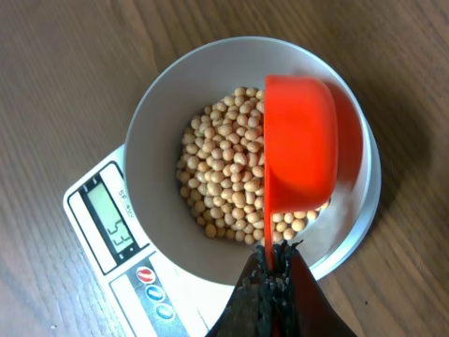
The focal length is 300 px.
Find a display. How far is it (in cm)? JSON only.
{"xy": [114, 226], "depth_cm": 22.2}
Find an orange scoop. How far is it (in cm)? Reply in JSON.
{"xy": [299, 115], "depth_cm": 11.5}
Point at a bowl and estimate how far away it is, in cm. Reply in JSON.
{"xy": [230, 64], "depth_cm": 16.0}
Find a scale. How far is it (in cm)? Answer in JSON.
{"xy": [168, 303], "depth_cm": 20.9}
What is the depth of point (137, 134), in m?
0.156
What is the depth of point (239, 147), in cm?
17.7
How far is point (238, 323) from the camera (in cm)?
6.0
